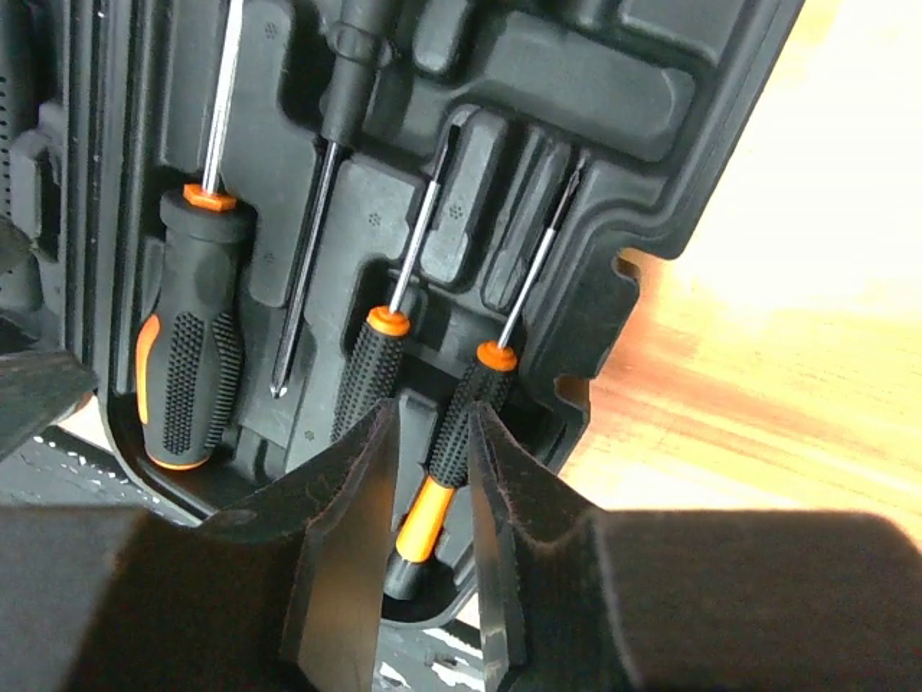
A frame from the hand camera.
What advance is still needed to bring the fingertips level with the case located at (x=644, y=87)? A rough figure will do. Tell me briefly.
Something like 2 inches.
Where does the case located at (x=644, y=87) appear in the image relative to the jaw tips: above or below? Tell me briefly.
In the image, the case located at (x=644, y=87) is above the jaw tips.
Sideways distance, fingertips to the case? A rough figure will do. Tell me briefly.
About 2 inches right.
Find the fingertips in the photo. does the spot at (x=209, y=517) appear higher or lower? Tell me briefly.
In the photo, the spot at (x=209, y=517) appears lower than the fingertips.
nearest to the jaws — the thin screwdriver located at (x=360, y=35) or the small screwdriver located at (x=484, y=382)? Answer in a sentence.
Closer one's the small screwdriver.
